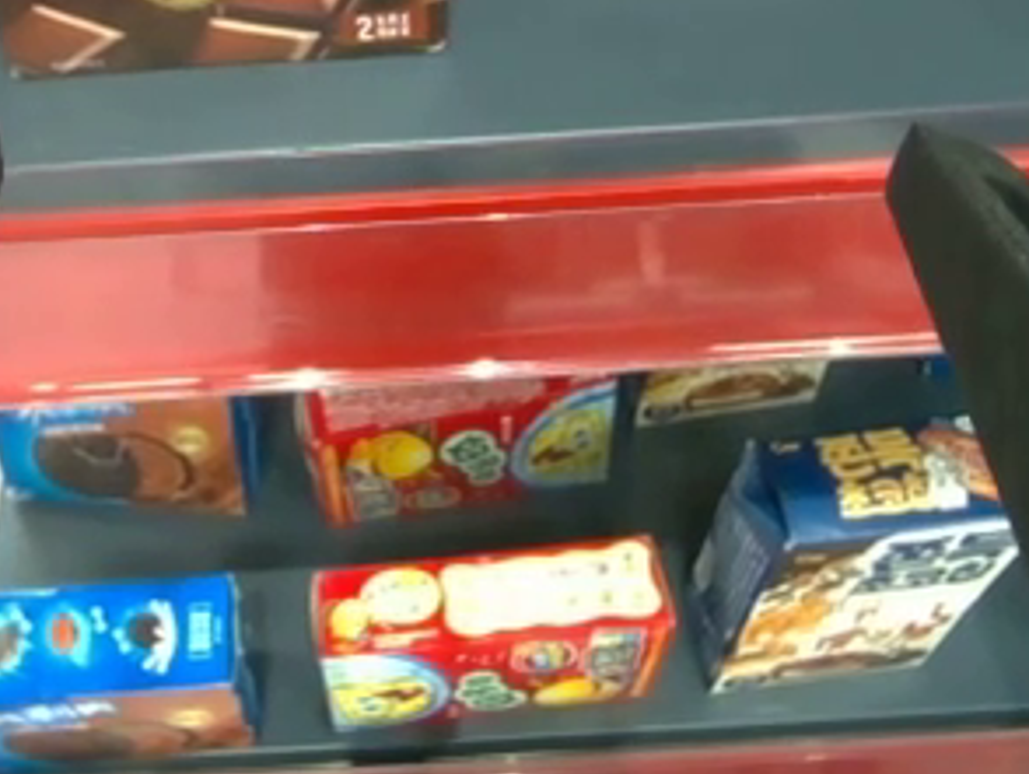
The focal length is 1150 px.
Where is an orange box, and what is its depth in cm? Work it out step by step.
Pixel: (488, 632)
Opposite edges: (320, 652), (675, 613)
Apparent span = sqrt((675 - 320)^2 + (652 - 613)^2) = 357 px
Real span ≈ 14.0 cm
Depth = focal length * real span / apparent span = 1150 * 14.0 / 357 = 45.1 cm
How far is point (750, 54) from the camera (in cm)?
22.7
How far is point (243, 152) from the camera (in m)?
0.215
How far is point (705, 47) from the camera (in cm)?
22.9
